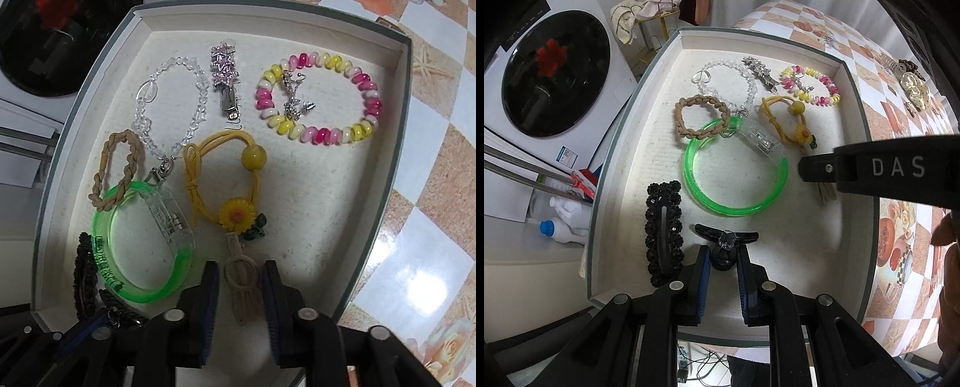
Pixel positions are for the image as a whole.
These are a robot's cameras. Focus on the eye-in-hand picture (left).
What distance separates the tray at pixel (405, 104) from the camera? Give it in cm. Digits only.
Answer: 9
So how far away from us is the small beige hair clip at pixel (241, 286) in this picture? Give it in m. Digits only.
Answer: 0.13
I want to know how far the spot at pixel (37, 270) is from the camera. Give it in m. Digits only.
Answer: 0.15
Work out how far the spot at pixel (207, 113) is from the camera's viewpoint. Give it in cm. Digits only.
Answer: 15
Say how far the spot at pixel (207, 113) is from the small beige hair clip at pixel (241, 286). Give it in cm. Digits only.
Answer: 11
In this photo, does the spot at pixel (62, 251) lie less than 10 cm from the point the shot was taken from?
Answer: No
